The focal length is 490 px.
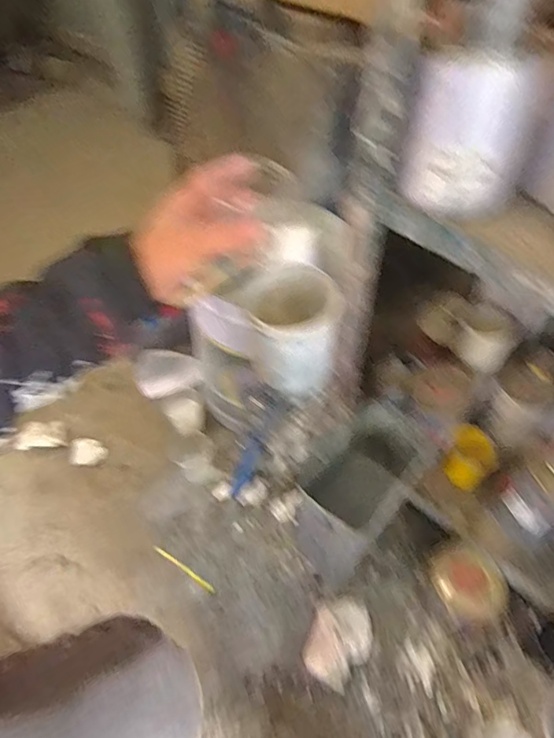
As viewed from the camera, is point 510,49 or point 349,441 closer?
point 510,49

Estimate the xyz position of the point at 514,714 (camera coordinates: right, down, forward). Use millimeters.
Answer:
(313, 456, 651)

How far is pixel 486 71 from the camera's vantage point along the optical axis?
0.375 metres

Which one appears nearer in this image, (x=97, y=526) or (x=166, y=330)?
(x=97, y=526)

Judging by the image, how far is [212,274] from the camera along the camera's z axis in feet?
2.215

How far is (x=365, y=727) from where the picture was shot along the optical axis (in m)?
0.661

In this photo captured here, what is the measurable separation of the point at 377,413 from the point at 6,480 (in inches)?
25.69

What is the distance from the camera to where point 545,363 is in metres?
0.760

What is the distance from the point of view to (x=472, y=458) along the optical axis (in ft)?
2.563

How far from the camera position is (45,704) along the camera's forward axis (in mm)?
346

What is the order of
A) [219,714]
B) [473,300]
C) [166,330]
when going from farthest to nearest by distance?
[166,330] > [473,300] > [219,714]

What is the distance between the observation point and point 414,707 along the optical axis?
676mm

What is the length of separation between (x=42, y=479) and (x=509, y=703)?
2.618ft

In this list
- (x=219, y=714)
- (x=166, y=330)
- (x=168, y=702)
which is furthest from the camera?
(x=166, y=330)

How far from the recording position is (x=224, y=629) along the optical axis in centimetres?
72.4

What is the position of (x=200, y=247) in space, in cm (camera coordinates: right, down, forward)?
(-6.3, -10.0, 40.4)

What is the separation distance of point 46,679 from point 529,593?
0.637 metres

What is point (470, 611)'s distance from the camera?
0.688 metres

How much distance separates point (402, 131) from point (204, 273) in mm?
329

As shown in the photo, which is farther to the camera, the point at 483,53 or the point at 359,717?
the point at 359,717

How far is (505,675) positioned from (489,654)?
0.030m

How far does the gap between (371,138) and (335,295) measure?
144mm

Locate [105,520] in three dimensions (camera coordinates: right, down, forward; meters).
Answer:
(-0.288, 0.255, 0.830)
